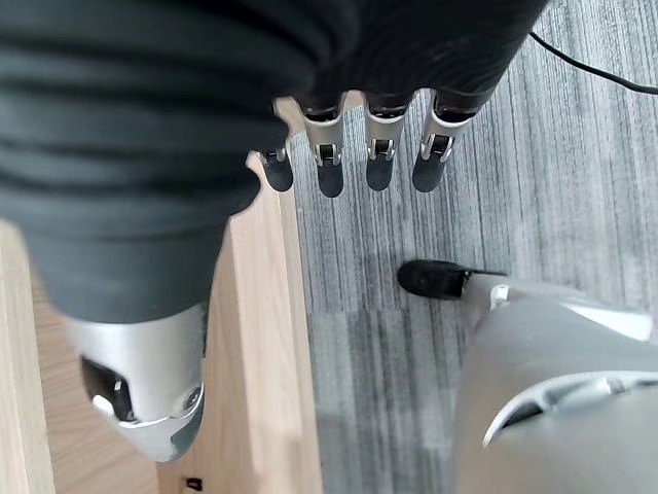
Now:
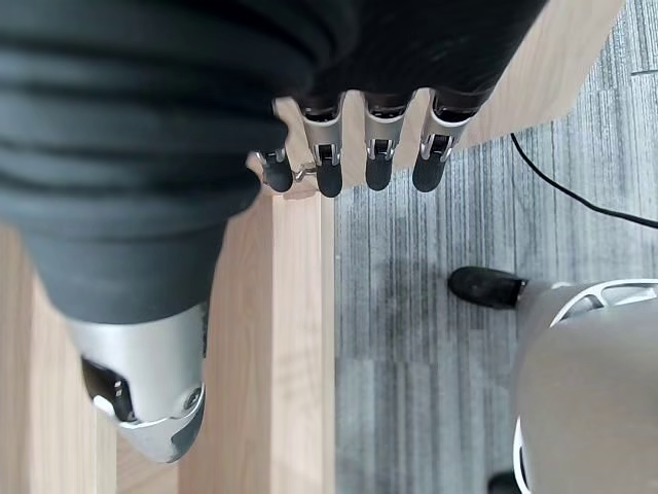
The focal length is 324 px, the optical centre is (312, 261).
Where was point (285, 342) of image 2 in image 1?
[252, 303]
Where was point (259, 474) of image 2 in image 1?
[239, 441]
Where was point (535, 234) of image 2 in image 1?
[496, 163]
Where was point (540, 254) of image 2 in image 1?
[502, 184]
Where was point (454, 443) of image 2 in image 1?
[431, 382]
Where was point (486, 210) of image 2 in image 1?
hidden
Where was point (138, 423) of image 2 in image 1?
on the gripper
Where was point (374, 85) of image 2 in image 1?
on the gripper
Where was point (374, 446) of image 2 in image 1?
[353, 397]
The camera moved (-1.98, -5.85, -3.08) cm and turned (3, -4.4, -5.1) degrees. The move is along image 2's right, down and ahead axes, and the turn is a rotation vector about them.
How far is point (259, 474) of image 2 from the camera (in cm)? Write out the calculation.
Same point in image 1: (239, 441)
Lens distortion: small
With the camera's turn undone = (239, 441) rotated by (-3, 4.4, 5.1) degrees = (246, 454)
Parallax in y = 454 - 474 = -20 px
Pixels from centre = 454 - 261 = 193 px
Depth = (focal length * move down - pixels from centre * move ahead) / parallax = (324 * (-5.85) - 193 * (-3.08)) / (-20) = (-1895.4 - (-594.44)) / (-20) = -1300.96 / (-20) = 65.0 cm
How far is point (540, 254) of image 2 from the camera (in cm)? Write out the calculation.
Same point in image 1: (502, 184)
Lens distortion: small
With the camera's turn undone = (502, 184) rotated by (-3, 4.4, 5.1) degrees = (541, 217)
Parallax in y = 217 - 254 = -37 px
Pixels from centre = 217 - 261 = -44 px
Depth = (focal length * move down - pixels from centre * move ahead) / parallax = (324 * (-5.85) - (-44) * (-3.08)) / (-37) = (-1895.4 - 135.52) / (-37) = -2030.92 / (-37) = 54.9 cm
